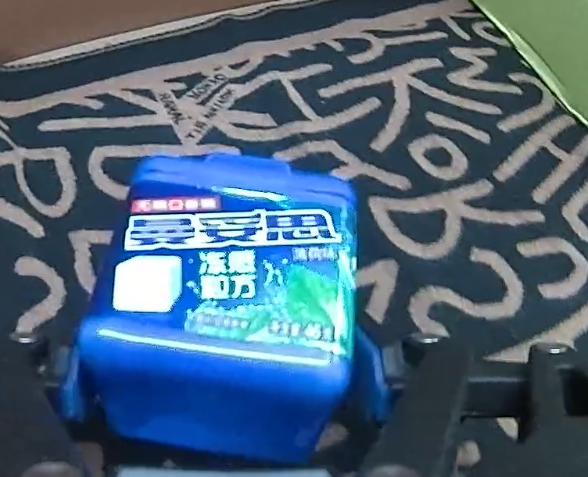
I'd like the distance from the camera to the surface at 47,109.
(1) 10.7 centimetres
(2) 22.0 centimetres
2
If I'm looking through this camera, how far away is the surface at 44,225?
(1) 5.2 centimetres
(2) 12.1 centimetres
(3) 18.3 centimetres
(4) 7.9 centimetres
3
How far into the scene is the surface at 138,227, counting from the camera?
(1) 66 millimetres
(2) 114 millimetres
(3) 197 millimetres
2
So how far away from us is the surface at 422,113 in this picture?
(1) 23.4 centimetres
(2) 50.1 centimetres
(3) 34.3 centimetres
1
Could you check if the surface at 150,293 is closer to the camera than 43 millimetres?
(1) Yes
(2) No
2
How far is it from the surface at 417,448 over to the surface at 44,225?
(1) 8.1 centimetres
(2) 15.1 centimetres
2
